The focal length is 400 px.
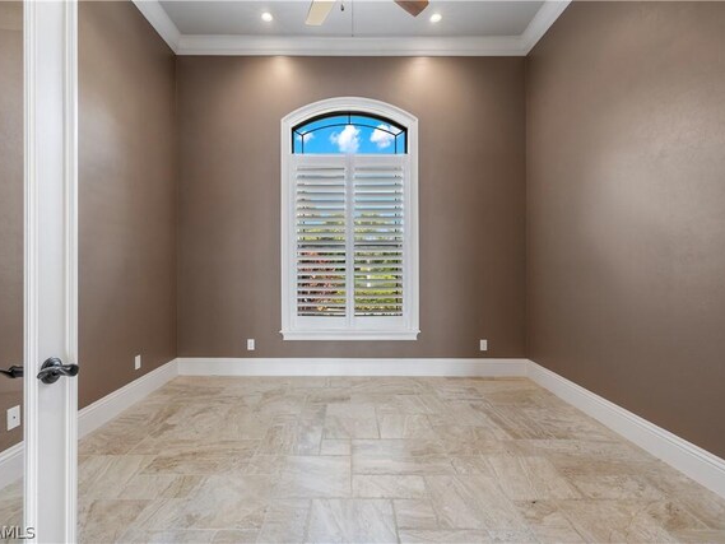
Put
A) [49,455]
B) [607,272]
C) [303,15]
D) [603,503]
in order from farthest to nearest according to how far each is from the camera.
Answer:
[303,15], [607,272], [603,503], [49,455]

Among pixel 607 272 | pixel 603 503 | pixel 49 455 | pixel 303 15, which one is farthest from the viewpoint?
pixel 303 15

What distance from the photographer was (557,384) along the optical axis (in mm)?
3884

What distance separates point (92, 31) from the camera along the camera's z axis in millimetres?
2940

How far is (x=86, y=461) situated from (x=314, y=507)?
1560mm

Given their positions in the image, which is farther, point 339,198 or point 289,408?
point 339,198

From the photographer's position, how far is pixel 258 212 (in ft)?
14.7

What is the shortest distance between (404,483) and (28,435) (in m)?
1.87

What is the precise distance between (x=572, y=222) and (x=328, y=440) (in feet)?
9.26

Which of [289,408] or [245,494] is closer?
[245,494]

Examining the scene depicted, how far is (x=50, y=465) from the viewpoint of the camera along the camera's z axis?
104 cm

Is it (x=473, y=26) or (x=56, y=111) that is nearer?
(x=56, y=111)

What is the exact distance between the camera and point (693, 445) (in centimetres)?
238

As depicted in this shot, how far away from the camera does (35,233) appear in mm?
990

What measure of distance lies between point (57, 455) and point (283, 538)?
44.9 inches

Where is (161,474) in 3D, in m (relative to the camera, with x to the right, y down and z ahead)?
(-1.19, 1.20, 2.33)

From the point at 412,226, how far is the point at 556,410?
229 cm

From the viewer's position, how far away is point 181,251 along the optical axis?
176 inches

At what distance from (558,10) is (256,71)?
3.11 meters

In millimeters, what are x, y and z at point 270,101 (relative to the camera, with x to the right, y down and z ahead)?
(-1040, -1927, 4484)

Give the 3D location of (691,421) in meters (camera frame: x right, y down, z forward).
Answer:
(1.92, 0.87, 2.40)

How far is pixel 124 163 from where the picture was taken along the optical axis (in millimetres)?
3431

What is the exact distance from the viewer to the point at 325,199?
4.50 m
